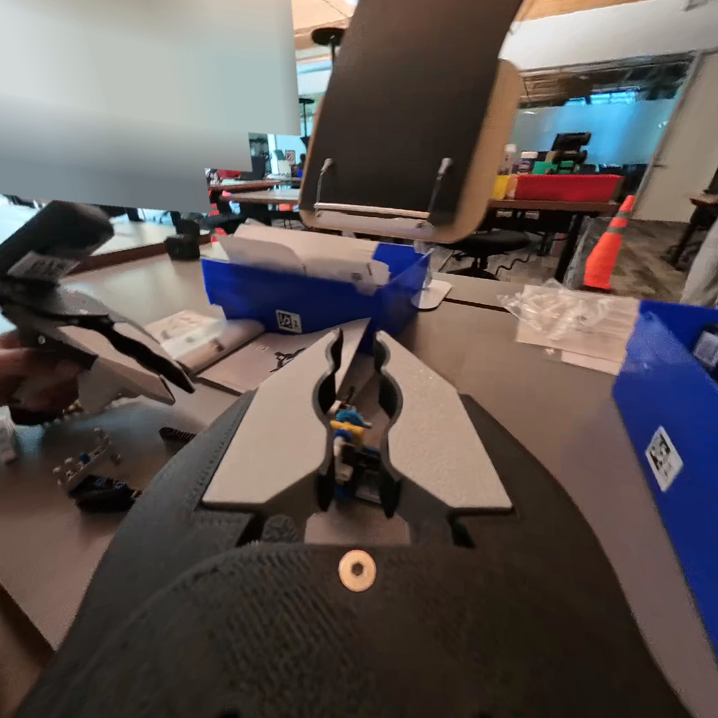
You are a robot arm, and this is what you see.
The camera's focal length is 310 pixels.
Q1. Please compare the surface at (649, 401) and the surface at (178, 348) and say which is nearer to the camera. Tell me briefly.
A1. I'd say the surface at (649, 401).

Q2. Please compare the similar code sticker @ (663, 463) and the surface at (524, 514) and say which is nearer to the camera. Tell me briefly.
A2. I'd say the surface at (524, 514).

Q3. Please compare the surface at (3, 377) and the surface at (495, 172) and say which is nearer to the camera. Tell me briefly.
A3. I'd say the surface at (3, 377).

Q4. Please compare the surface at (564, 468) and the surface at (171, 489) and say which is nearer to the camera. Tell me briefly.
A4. I'd say the surface at (171, 489).

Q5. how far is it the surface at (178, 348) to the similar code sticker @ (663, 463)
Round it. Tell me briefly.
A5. Around 50 centimeters.

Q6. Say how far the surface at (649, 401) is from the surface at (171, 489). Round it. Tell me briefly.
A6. About 34 centimeters.

